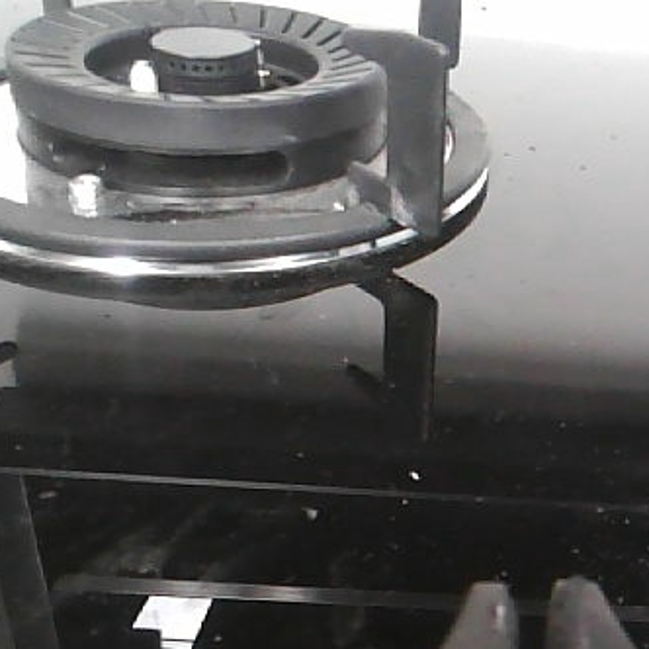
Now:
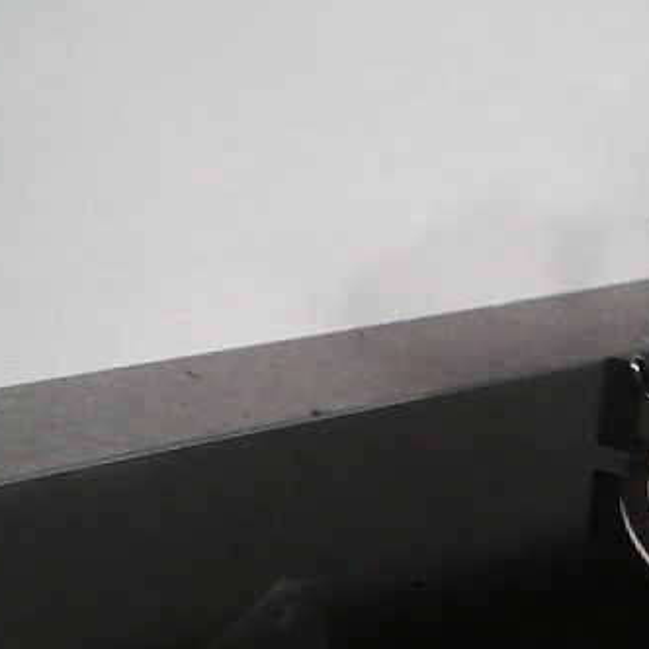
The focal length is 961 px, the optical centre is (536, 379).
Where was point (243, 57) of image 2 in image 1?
out of view
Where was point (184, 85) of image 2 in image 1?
out of view
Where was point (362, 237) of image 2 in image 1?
out of view
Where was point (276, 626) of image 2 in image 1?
on the gripper
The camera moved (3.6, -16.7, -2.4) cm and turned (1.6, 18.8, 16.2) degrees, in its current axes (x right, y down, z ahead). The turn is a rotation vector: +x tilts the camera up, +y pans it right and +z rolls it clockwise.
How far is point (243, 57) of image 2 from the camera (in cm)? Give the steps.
Same point in image 1: out of view, so can't triangulate
Estimated depth ~ 49.4 cm
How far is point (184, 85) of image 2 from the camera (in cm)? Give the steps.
Same point in image 1: out of view, so can't triangulate
Estimated depth ~ 48.8 cm
